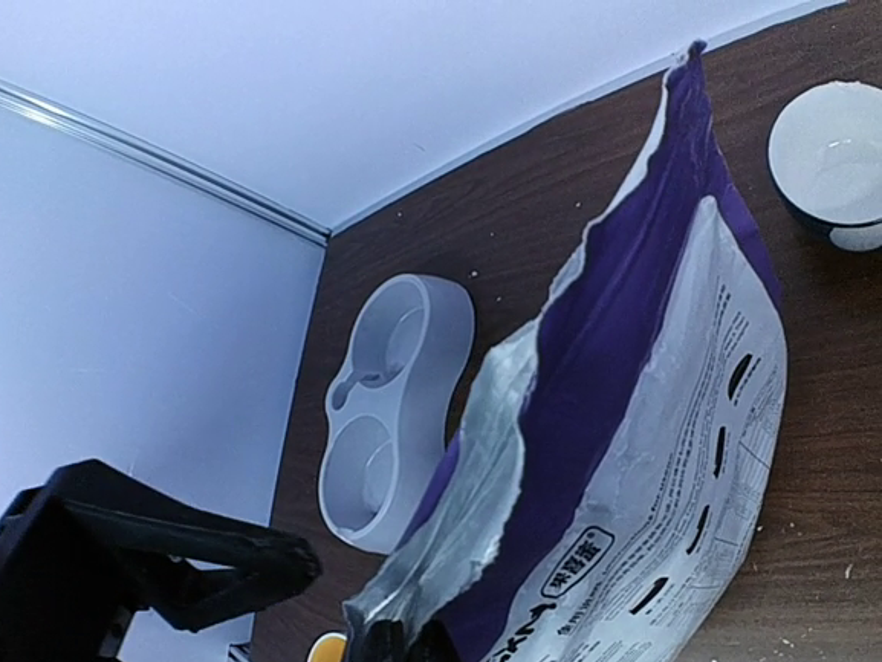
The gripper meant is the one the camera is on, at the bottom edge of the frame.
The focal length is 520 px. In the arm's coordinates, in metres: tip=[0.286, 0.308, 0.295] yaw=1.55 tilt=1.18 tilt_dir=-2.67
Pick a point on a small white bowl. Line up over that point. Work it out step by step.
Small white bowl: at (826, 136)
Going straight down, the gripper lands at: (581, 630)
Offset right in the picture ≈ 0.168 m
Offset up in the picture ≈ 0.256 m
Picture right, in the arm's axes = (cos(yaw), sin(yaw)) = (cos(1.55), sin(1.55)) = (0.021, 1.000)
Picture up, in the arm's axes = (-sin(yaw), cos(yaw)) = (-1.000, 0.021)
Move = offset right * picture right + offset up * picture up = 0.168 * (0.021, 1.000) + 0.256 * (-1.000, 0.021) = (-0.252, 0.173) m
Target = tip + move = (0.286, 0.308) + (-0.252, 0.173) = (0.034, 0.481) m
Distance to move = sqrt((-0.252)^2 + 0.173^2) = 0.306 m
Lined up before moving (within 0.02 m)? 0.306 >= 0.02, so no
